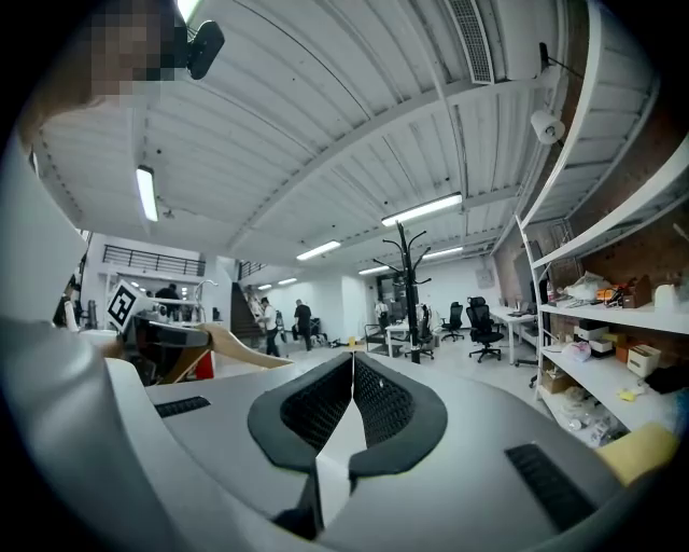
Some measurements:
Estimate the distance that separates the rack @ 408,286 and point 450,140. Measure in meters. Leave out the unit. 1.79
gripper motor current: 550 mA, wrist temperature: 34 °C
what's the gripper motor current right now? 550 mA
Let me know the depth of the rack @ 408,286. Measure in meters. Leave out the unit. 0.91
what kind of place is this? it looks like an open workshop or office space with a white ribbed ceiling.
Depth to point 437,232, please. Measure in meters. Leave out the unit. 3.77
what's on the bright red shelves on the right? the shelves on the right are actually white, and they hold boxes and assorted clutter.
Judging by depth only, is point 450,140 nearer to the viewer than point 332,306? Yes.
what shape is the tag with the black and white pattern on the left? it's a square, tilted so it looks a bit like a diamond.
